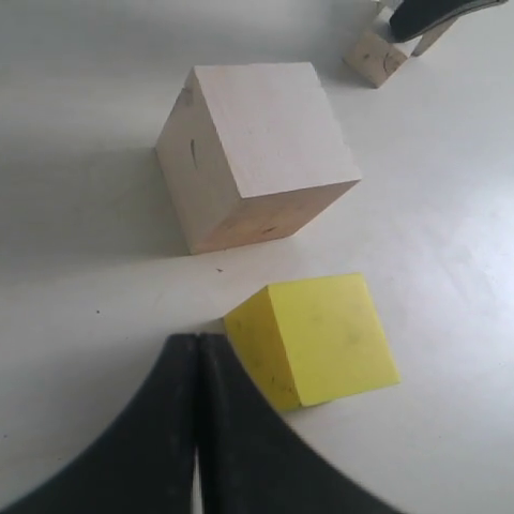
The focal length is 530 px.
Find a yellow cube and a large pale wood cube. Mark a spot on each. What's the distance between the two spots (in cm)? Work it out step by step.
Yellow cube: pixel (307, 337), depth ≈ 25.9 cm
Large pale wood cube: pixel (255, 155), depth ≈ 27.2 cm
Offset across the image ≈ 9.5 cm
Depth offset = 27.2 - 25.9 = 1.3 cm
Distance = sqrt(offset across the image^2 + depth offset^2) = sqrt(9.5^2 + 1.3^2) = 9.6 cm
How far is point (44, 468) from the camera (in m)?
0.254
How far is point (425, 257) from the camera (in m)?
0.392
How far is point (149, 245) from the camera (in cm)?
32.0
